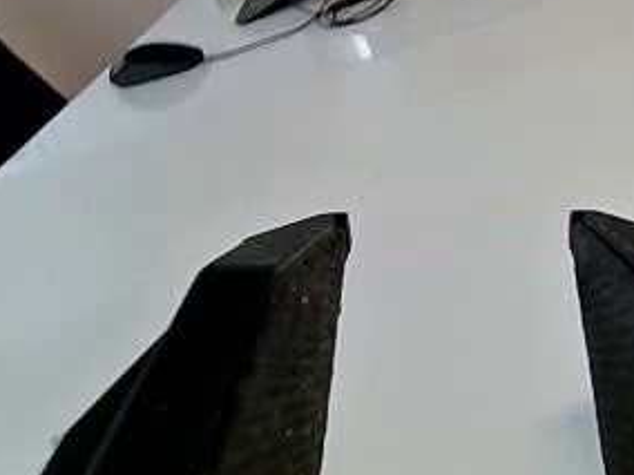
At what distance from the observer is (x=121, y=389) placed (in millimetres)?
67

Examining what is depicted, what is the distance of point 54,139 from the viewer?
72.9 cm

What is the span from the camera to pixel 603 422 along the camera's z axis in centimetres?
8.1

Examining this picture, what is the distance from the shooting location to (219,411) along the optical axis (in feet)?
0.21

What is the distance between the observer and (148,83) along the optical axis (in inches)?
31.09
